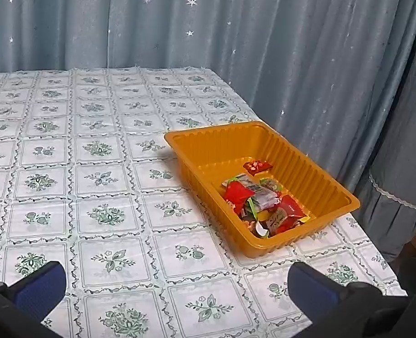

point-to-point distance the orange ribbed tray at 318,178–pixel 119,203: 0.324 m
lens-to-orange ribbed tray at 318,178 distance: 0.548 m
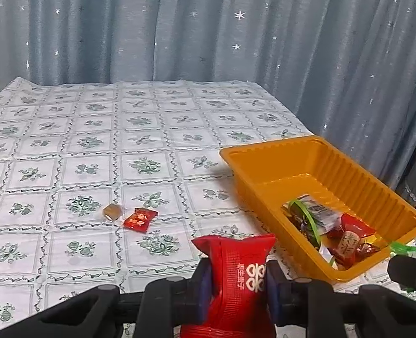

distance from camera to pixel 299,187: 0.527 m
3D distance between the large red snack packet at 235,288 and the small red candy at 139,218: 0.294 m
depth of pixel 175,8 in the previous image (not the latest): 0.971 m
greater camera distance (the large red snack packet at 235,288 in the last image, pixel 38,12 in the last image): pixel 38,12 in the last image
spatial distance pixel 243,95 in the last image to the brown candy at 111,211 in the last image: 0.569 m
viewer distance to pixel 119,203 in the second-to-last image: 0.502 m
